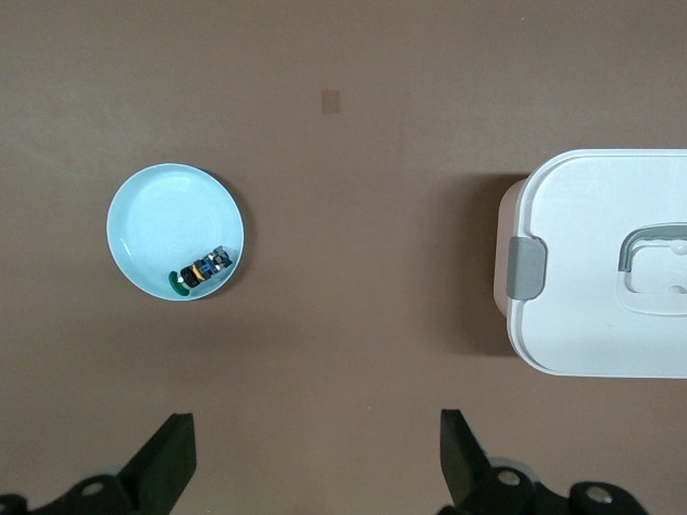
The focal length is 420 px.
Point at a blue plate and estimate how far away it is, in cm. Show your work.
Pixel: (173, 214)
Opposite edges: (107, 231), (243, 231)
Apparent size = 243 − 107 = 136 px
True size ≈ 18.6 cm
Distance from the camera = focal length × true size / apparent size = 420 × 18.6 / 136 = 57.4 cm
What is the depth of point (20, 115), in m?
0.554
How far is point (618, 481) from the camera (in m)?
0.629
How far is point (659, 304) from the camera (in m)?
0.438
